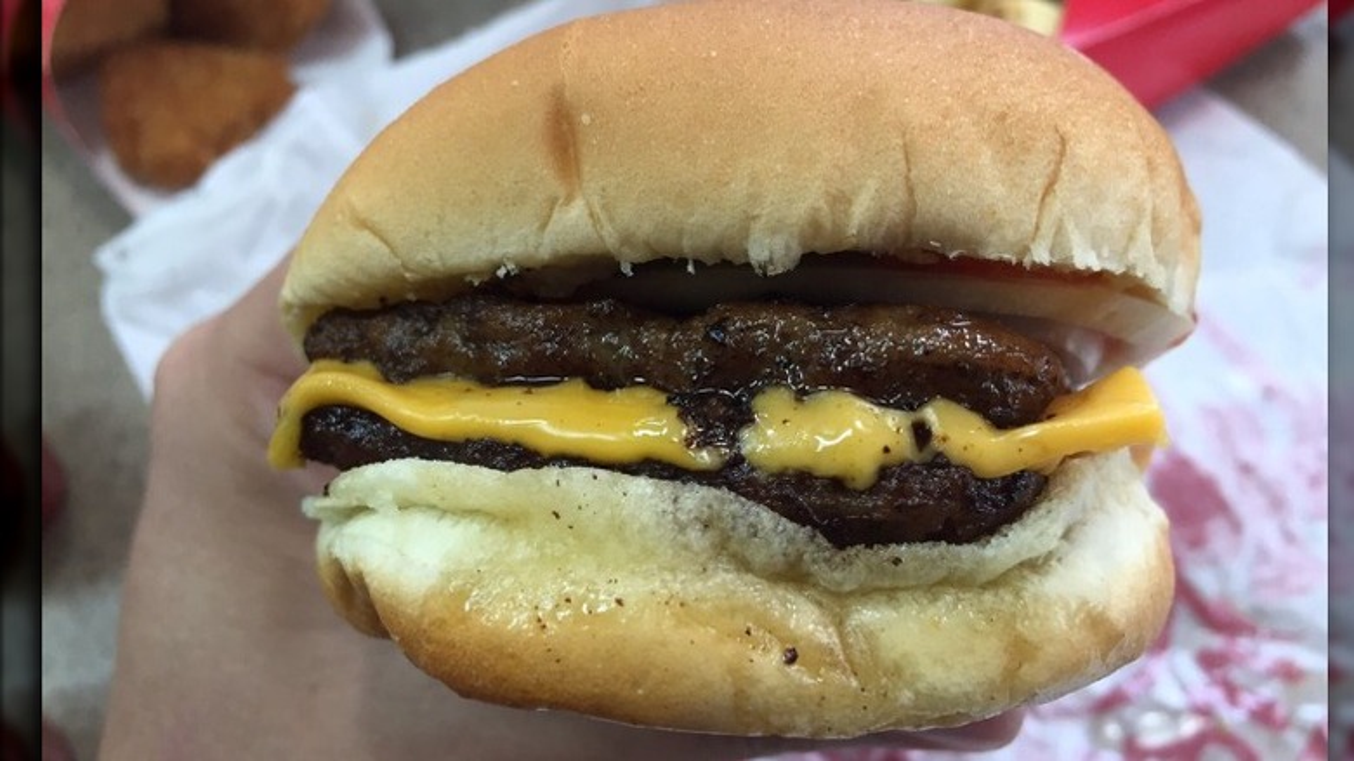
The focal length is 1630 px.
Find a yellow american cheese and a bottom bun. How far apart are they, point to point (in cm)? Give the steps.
Yellow american cheese: pixel (762, 445), depth ≈ 18.0 cm
Bottom bun: pixel (736, 600), depth ≈ 17.9 cm
Offset across the image ≈ 1.7 cm
Depth offset = 18.0 - 17.9 = 0.1 cm
Total distance = √(offset across the image² + depth offset²) = √(1.7² + 0.1²) = 1.7 cm
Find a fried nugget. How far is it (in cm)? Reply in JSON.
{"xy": [186, 105], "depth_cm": 35.4}
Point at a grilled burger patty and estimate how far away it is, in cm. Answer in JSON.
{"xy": [717, 391], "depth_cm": 18.6}
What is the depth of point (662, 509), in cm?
17.9
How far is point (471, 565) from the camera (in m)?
0.183
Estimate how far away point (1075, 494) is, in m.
0.191
